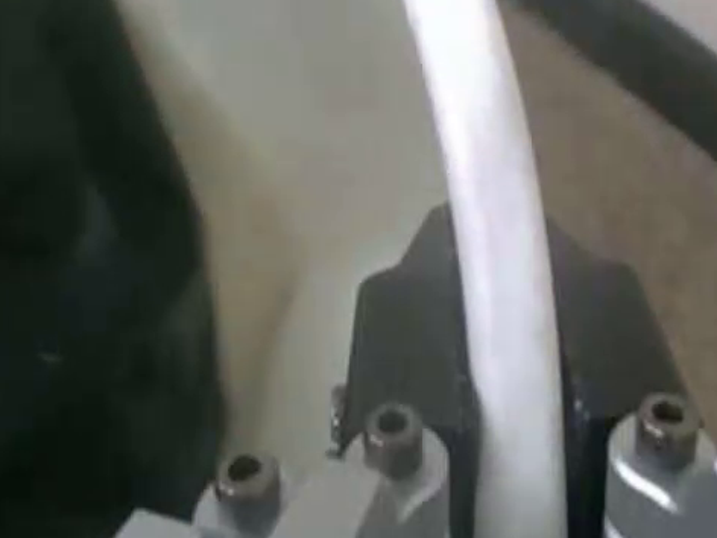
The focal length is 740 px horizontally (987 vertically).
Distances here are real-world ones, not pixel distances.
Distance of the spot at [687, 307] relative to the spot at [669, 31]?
Roughly 4.0in.
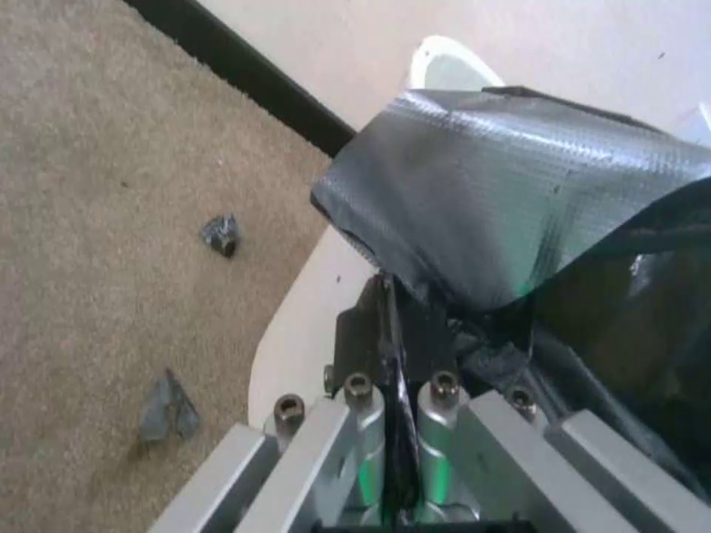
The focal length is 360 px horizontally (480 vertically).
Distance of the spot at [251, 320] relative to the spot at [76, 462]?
Roughly 6.7in.
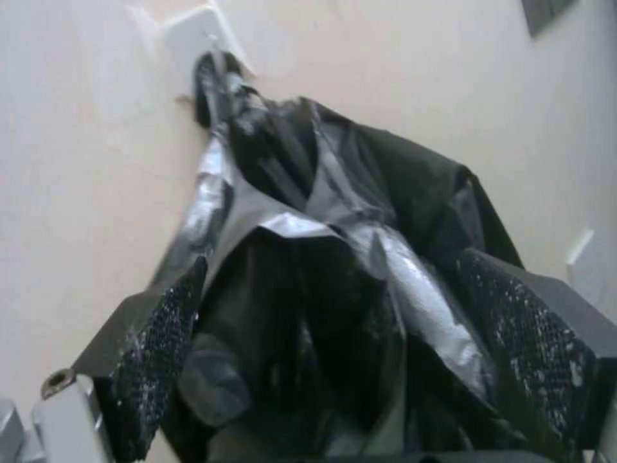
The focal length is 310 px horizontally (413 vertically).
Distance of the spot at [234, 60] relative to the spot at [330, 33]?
Roughly 4.4in.
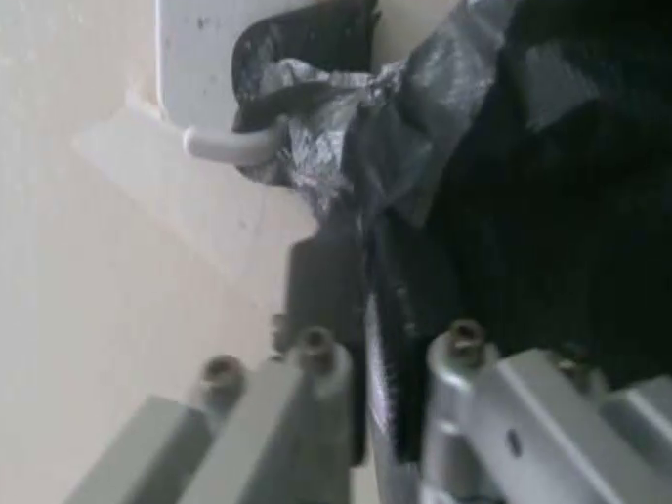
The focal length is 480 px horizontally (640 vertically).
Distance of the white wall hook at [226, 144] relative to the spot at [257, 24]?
Roughly 1.3in.
